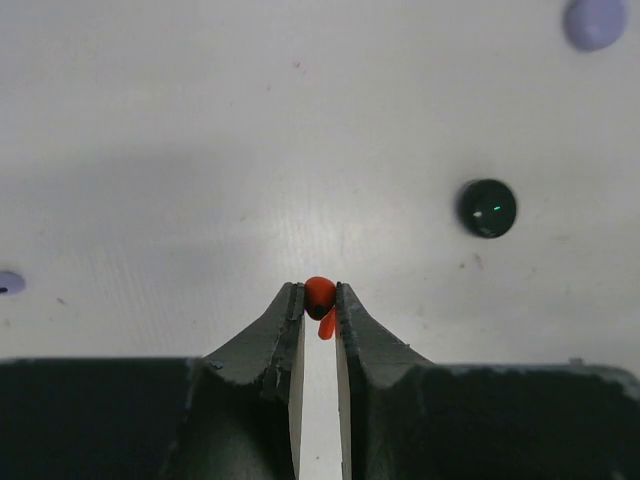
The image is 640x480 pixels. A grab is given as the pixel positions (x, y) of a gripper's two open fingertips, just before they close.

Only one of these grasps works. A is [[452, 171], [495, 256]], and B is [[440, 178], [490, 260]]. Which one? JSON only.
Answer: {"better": "A", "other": "slips"}

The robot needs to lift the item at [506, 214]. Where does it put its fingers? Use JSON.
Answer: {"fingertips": [[481, 166], [483, 251]]}

